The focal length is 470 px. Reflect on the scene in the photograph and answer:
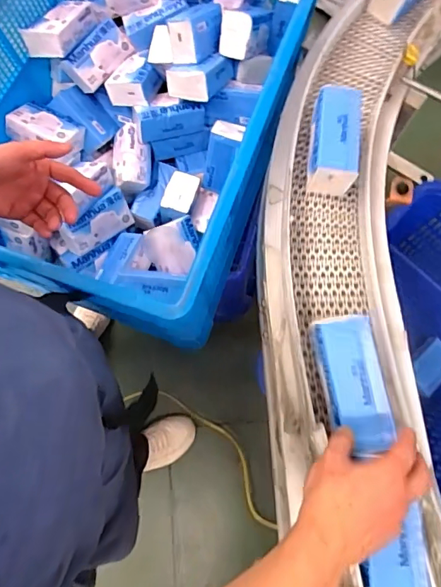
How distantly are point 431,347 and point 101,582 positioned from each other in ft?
3.320

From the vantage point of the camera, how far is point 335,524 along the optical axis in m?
0.432

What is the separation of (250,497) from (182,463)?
0.199 m

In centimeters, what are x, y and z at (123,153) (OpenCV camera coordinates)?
(-20.6, -30.2, 94.5)

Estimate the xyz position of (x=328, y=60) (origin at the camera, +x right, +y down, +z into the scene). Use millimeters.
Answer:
(189, -409, 757)

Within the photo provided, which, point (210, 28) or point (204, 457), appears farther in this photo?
point (204, 457)

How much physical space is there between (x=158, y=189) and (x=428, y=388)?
0.931m

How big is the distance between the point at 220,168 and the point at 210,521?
0.878 metres

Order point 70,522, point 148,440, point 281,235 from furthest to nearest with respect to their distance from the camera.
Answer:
1. point 148,440
2. point 281,235
3. point 70,522

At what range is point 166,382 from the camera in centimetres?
136.1

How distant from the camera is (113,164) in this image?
95.3 centimetres

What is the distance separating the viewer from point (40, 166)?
51.5 cm

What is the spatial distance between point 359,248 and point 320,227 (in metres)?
0.063

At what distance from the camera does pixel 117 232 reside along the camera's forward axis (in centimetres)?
95.6

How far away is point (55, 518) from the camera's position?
1.368 feet

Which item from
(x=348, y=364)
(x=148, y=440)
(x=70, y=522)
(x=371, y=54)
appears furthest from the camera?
(x=148, y=440)

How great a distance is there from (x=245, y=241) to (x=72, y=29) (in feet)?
1.973

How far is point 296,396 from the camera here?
63.0cm

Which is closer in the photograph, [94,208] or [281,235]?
[281,235]

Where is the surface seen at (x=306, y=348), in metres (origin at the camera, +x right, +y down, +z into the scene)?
(0.113, 0.064, 0.657)

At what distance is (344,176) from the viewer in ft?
2.115

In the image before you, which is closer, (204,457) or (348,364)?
(348,364)

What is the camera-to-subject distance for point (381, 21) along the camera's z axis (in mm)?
777
